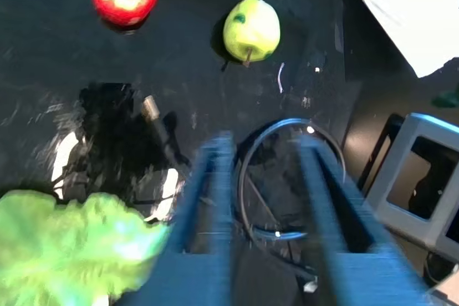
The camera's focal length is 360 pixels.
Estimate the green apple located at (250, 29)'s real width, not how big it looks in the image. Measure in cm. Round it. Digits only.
4

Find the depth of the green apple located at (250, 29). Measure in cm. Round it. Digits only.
21

